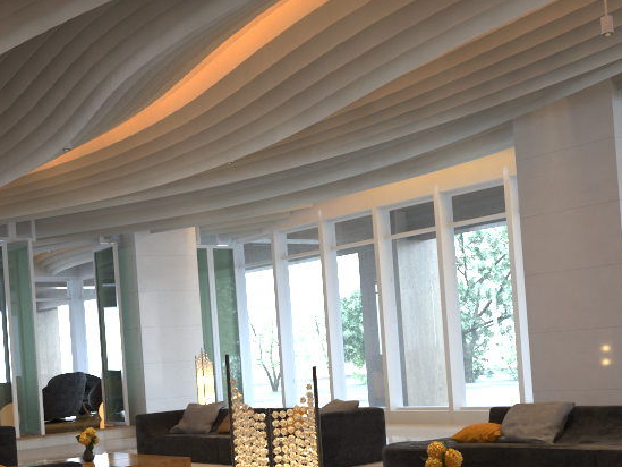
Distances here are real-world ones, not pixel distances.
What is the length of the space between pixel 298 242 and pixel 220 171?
16.9 feet

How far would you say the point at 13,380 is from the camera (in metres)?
16.0

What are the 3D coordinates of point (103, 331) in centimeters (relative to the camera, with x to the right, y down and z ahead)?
(-373, 176, 1800)

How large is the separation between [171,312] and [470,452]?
403 inches

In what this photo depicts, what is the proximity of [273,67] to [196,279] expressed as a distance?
8.88 metres

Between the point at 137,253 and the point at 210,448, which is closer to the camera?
the point at 210,448

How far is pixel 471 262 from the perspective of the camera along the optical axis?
15.0 m

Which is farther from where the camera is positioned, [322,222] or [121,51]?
[322,222]

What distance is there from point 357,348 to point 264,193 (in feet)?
12.0

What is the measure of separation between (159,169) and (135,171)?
532 mm

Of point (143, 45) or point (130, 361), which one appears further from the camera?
point (130, 361)

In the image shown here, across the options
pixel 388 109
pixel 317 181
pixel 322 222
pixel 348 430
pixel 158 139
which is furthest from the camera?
pixel 322 222

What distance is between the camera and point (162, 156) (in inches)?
490

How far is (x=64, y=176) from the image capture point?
1375 centimetres

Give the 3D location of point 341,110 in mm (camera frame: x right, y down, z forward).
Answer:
(339, -1348, 11353)

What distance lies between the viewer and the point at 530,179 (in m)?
10.9

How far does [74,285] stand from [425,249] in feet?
38.8

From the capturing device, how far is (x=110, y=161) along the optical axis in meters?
13.1

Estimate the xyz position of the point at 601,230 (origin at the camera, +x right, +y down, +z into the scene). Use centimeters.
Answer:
(292, -2, 1017)

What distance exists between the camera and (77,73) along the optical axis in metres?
8.82

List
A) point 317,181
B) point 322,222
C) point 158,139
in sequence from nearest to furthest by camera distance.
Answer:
1. point 158,139
2. point 317,181
3. point 322,222

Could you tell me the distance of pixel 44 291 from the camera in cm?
2446

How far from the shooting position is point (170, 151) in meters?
12.3
